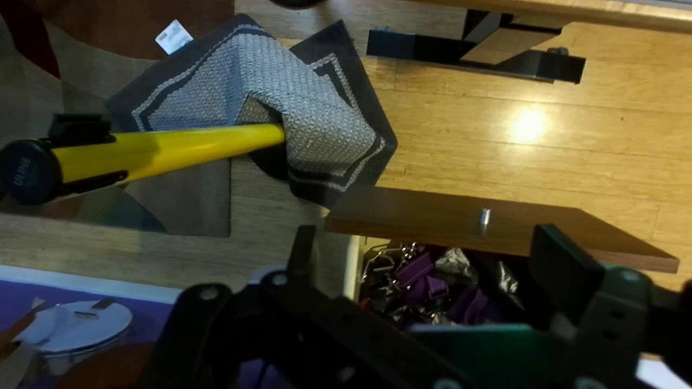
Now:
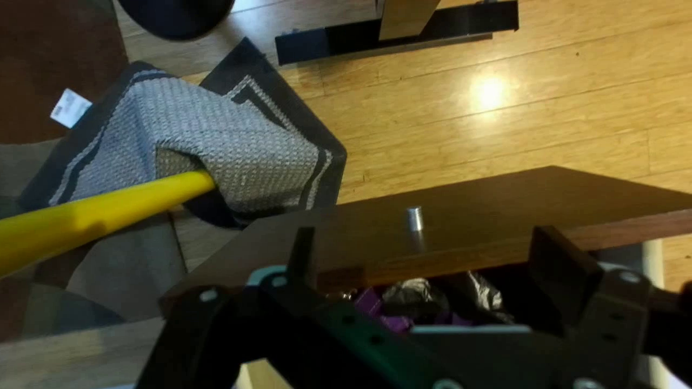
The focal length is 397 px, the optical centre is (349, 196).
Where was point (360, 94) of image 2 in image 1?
[424, 98]
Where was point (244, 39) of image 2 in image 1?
[339, 21]
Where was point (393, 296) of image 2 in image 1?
[442, 264]
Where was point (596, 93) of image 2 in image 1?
[627, 157]
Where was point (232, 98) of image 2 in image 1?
[314, 69]
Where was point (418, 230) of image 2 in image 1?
[485, 224]
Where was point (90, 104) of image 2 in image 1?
[191, 38]
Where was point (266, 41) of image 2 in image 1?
[358, 28]
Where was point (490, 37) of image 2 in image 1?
[551, 82]
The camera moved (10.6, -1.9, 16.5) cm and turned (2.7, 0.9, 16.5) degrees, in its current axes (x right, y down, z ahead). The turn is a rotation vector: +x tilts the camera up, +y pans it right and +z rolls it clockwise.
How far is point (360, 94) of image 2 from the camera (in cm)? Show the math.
Same point in image 1: (424, 98)
Lens distortion: small
Corrected for the turn = (424, 98) rotated by (-2.7, -0.9, -16.5) degrees = (389, 102)
Parallax in x = 389 − 360 = 29 px
Pixels from centre = 389 − 349 = 40 px
Depth = (focal length × move right − pixels from centre × move ahead) ÷ parallax = (397 × 10.6 − 40 × 16.5) ÷ 29 = (4208.2 − 660) ÷ 29 = 3548.2 ÷ 29 = 122.4 cm
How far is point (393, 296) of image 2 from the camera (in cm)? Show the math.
Same point in image 1: (442, 264)
Lens distortion: small
Corrected for the turn = (442, 264) rotated by (-2.7, -0.9, -16.5) degrees = (454, 254)
Parallax in x = 454 − 393 = 61 px
Pixels from centre = 454 − 349 = 105 px
Depth = (focal length × move right − pixels from centre × move ahead) ÷ parallax = (397 × 10.6 − 105 × 16.5) ÷ 61 = (4208.2 − 1732.5) ÷ 61 = 2475.7 ÷ 61 = 40.6 cm
